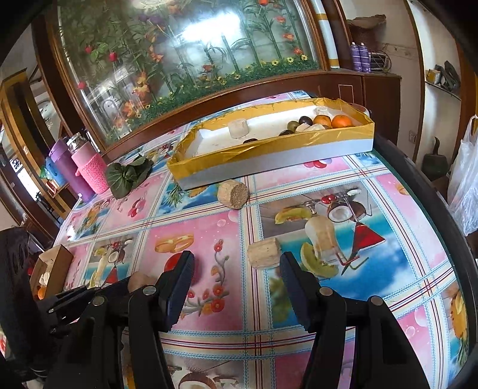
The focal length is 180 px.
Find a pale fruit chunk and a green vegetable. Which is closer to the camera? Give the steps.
Pale fruit chunk: at (263, 253), depth: about 13.2 cm
Green vegetable: at (123, 180), depth: about 34.0 cm
Compare the depths: 13.2 < 34.0
Answer: pale fruit chunk
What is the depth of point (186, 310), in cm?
13.8
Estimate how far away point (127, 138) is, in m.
1.14
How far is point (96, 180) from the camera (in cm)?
39.0
